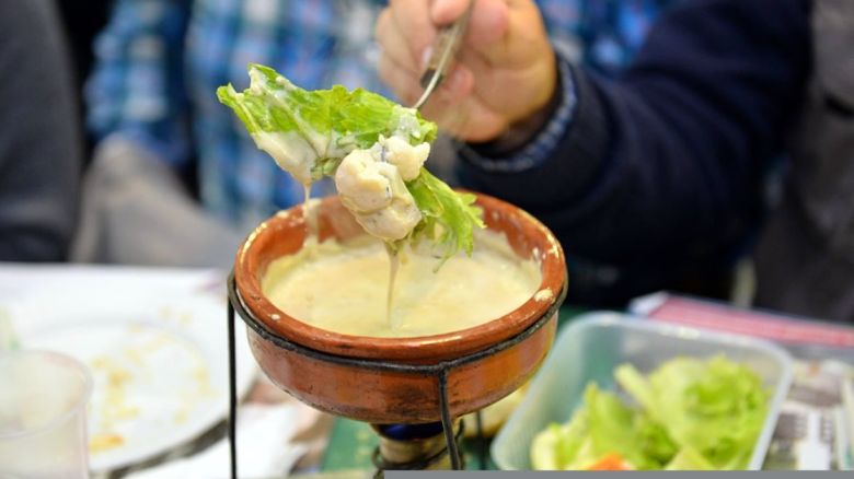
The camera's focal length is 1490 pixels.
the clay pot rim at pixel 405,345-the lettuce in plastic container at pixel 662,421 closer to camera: clay pot rim
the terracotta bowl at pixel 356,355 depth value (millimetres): 588
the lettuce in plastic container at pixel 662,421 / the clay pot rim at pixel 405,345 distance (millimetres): 265
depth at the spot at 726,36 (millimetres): 1093
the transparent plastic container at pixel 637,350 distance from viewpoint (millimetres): 876
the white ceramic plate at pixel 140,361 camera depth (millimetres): 898
